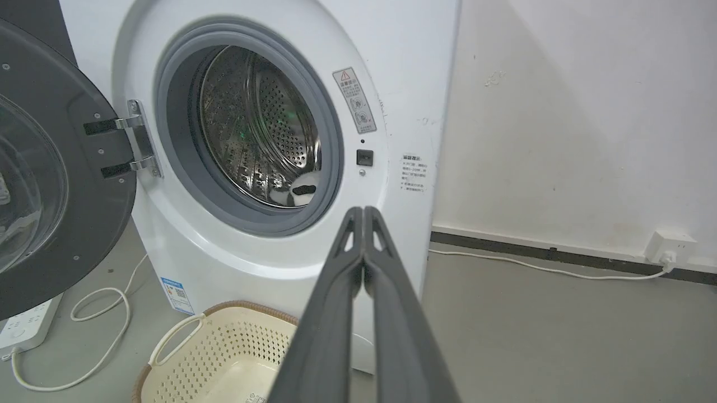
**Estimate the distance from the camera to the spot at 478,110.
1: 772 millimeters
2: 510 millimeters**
1

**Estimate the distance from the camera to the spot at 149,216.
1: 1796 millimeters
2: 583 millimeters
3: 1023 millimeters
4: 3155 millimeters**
2

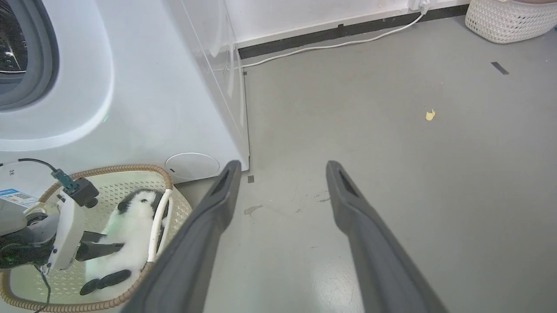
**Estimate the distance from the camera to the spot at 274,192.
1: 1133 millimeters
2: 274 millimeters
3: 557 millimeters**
3

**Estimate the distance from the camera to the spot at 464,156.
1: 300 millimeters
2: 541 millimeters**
2

